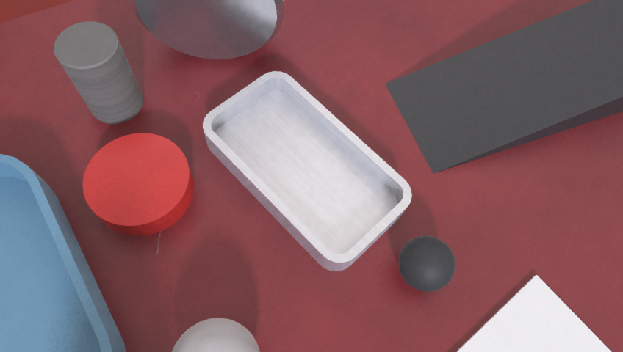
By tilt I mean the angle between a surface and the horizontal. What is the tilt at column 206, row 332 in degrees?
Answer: 39°
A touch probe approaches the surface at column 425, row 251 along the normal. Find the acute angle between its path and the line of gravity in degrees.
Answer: 22°
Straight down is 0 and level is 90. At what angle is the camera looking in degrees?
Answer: 26°
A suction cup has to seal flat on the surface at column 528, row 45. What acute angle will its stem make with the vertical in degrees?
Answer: 12°
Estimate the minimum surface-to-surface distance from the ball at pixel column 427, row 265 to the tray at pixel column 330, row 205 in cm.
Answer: 1.3 cm
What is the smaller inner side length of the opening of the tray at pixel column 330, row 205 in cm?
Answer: 5.4 cm
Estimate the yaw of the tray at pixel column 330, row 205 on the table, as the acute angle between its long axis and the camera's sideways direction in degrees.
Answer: 46°
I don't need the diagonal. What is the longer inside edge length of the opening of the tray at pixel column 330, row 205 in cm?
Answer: 10.5 cm
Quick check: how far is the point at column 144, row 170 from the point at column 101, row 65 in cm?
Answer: 5.6 cm
